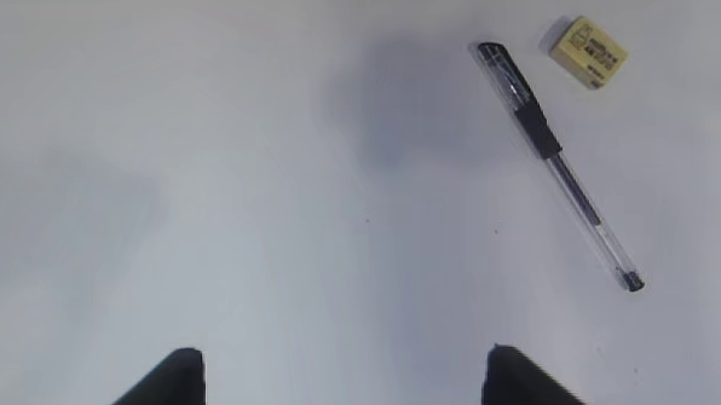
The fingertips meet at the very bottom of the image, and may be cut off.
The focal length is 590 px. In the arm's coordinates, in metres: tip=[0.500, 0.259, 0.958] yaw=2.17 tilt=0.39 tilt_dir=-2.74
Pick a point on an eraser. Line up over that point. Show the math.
Eraser: pixel (588, 52)
Where the gripper would land: (310, 302)
Gap right in the picture ≈ 0.140 m
Gap up in the picture ≈ 0.129 m
Picture right, in the arm's axes = (cos(yaw), sin(yaw)) = (cos(2.17), sin(2.17)) = (-0.564, 0.826)
Picture up, in the arm's axes = (-sin(yaw), cos(yaw)) = (-0.826, -0.564)
Move = gap right * picture right + gap up * picture up = 0.140 * (-0.564, 0.826) + 0.129 * (-0.826, -0.564) = (-0.186, 0.043) m
Target = tip + move = (0.500, 0.259) + (-0.186, 0.043) = (0.314, 0.302) m
Length of the move = sqrt((-0.186)^2 + 0.043^2) = 0.191 m
Lined up already (within 0.02 m)? 0.191 >= 0.02, so no
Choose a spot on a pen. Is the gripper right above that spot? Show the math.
Pen: pixel (558, 163)
Where the gripper would land: (310, 302)
Gap right in the picture ≈ 0.129 m
Gap up in the picture ≈ 0.073 m
Picture right, in the arm's axes = (cos(yaw), sin(yaw)) = (cos(2.17), sin(2.17)) = (-0.564, 0.826)
Picture up, in the arm's axes = (-sin(yaw), cos(yaw)) = (-0.826, -0.564)
Move = gap right * picture right + gap up * picture up = 0.129 * (-0.564, 0.826) + 0.073 * (-0.826, -0.564) = (-0.133, 0.065) m
Target = tip + move = (0.500, 0.259) + (-0.133, 0.065) = (0.367, 0.324) m
Length of the move = sqrt((-0.133)^2 + 0.065^2) = 0.148 m
Lined up (within 0.02 m)? 0.148 >= 0.02, so no
